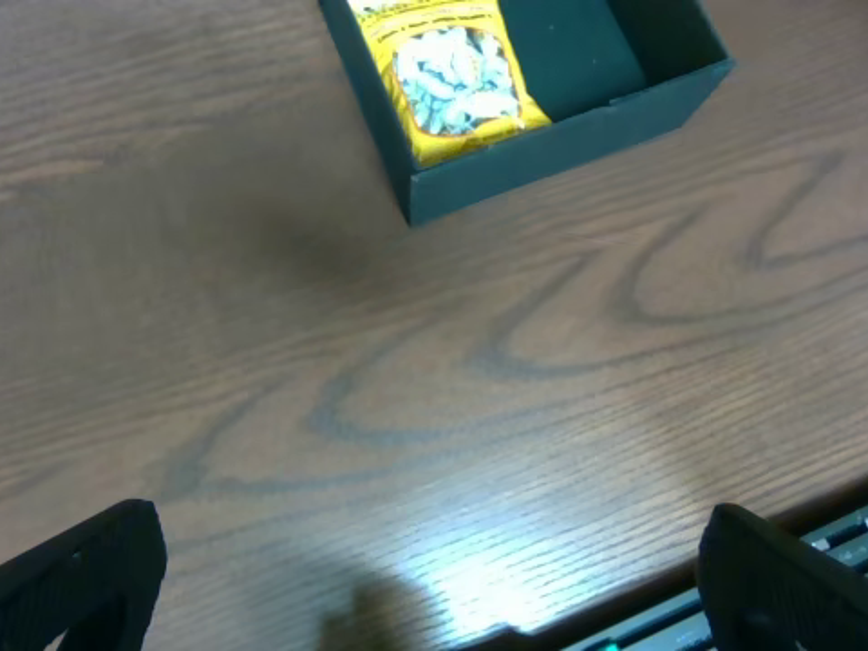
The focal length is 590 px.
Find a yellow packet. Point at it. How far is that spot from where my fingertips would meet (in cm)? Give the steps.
Where the fingertips would meet: pixel (420, 535), depth ≈ 9.5 cm
Yellow packet: pixel (434, 38), depth ≈ 37.4 cm
Forward = object depth − fingertip depth = 37.4 − 9.5 = 27.9 cm
Right of the fingertips ≈ 0.6 cm
Down from the fingertips ≈ -21.8 cm
Distance = √(forward² + right² + down²) = √(27.9² + 0.6² + (-21.8)²) = 35.4 cm
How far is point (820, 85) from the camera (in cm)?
41.6
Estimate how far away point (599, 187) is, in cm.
39.7
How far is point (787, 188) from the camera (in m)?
0.40
